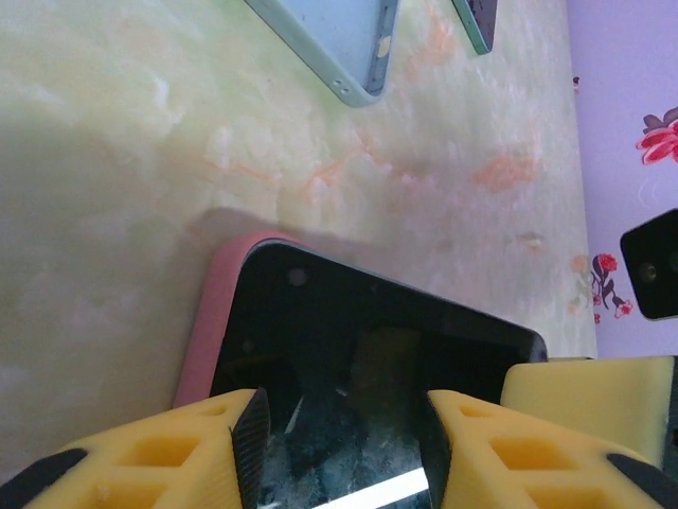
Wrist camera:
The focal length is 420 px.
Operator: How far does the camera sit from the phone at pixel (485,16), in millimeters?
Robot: 284
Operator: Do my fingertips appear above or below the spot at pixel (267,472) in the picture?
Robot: above
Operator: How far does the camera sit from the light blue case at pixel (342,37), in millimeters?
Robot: 159
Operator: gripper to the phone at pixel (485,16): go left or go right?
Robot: right
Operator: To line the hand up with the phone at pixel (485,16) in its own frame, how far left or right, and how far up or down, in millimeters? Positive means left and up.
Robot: -95, 77
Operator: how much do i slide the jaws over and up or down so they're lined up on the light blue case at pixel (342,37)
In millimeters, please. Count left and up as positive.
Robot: 2, 67
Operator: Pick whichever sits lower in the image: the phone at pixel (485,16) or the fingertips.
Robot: the fingertips
